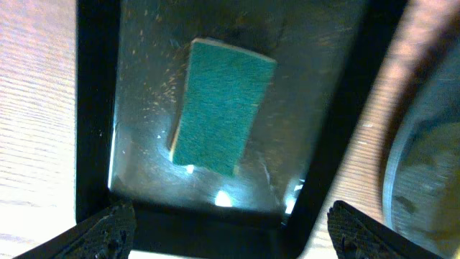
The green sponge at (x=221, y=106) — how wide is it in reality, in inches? I'd estimate 1.9 inches.
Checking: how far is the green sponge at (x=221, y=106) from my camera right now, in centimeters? Depth: 15.8 centimeters.
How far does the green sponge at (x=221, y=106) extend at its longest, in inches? 3.4 inches, roughly.
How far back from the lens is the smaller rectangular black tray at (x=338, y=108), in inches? Depth: 7.2 inches.
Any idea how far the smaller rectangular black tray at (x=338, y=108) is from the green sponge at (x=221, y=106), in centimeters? roughly 9.5 centimeters
